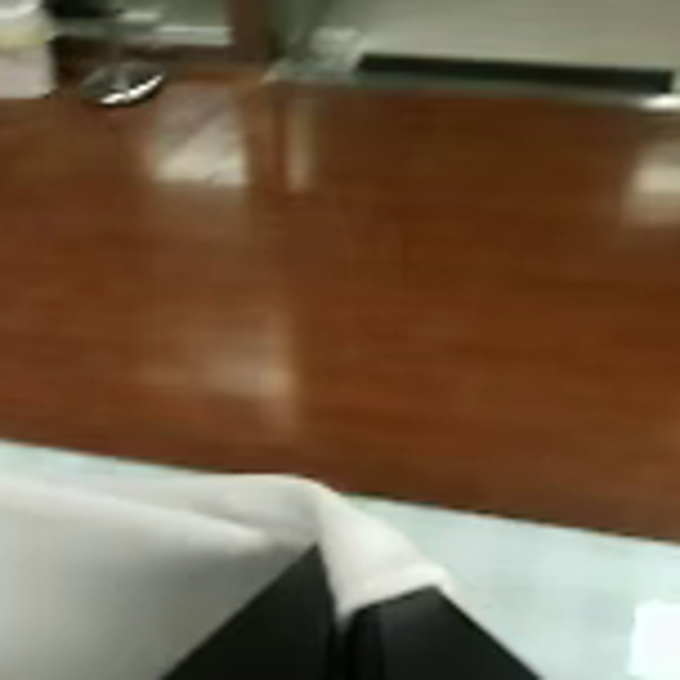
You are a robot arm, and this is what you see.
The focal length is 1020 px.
### If I'm looking through this camera, how far away is pixel 449,615?
6.1 in, roughly.

### Measure pixel 449,615 to pixel 615,78, straight line.
They're about 58.9 in apart.

### So how far is pixel 131,38 from pixel 458,624?
They're about 67.8 in apart.

### please estimate depth for pixel 131,38
68.5 in.

### Can you tell me which is farther away, pixel 458,650 or pixel 615,78?
Pixel 615,78 lies farther out.

